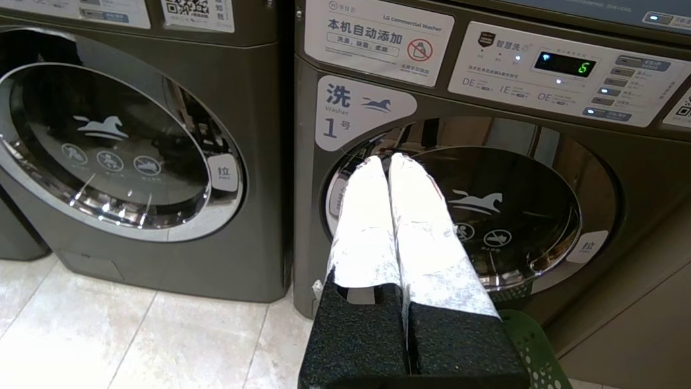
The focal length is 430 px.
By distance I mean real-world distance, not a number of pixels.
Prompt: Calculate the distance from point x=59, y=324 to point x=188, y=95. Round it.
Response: My estimate is 87 cm.

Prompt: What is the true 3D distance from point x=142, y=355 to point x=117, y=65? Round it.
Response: Roughly 81 cm.

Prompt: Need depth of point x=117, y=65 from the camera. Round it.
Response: Roughly 68 cm from the viewpoint.

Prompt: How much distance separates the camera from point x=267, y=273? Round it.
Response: Looks like 115 cm.

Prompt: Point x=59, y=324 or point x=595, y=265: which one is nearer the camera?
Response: point x=595, y=265

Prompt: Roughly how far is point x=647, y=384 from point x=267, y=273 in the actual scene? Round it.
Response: It's about 110 cm.

